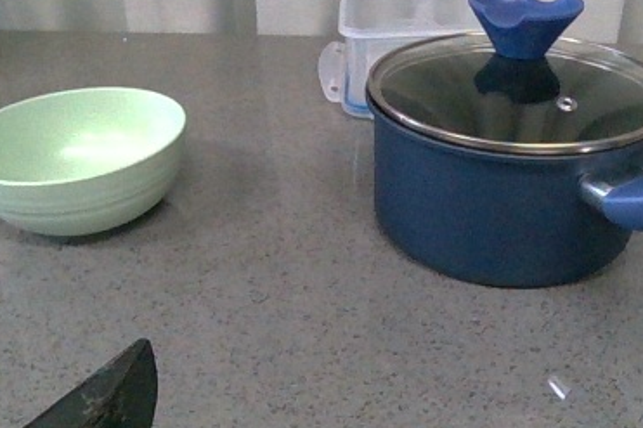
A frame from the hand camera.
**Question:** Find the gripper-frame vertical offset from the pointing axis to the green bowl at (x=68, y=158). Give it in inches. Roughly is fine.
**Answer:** 6 in down

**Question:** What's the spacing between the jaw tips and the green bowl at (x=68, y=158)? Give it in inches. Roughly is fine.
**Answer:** 17 in

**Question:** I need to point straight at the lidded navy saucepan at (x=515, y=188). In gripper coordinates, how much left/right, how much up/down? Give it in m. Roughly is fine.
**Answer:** 0.06 m right, 0.09 m down

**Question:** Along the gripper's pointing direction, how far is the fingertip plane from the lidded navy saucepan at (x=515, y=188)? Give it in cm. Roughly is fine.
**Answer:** 22 cm

